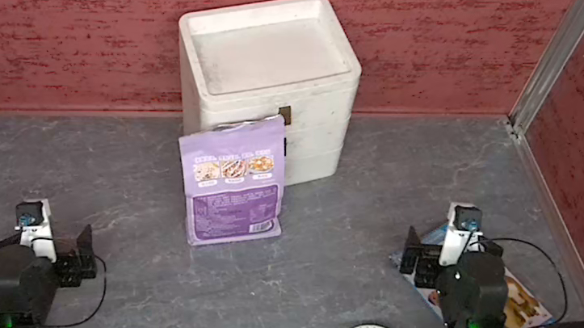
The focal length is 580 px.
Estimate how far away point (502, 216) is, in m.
1.085
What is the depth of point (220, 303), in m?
0.965
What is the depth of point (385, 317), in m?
0.951
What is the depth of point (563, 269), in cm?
101.7
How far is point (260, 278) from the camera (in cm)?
99.5
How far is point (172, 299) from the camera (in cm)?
96.7
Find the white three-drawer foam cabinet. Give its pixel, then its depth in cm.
(296, 60), 98.8 cm
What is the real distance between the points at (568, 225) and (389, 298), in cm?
42.6
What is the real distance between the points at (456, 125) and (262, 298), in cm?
58.7
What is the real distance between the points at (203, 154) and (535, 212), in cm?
64.3
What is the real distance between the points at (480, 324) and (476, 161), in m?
0.517
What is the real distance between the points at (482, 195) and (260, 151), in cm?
47.2
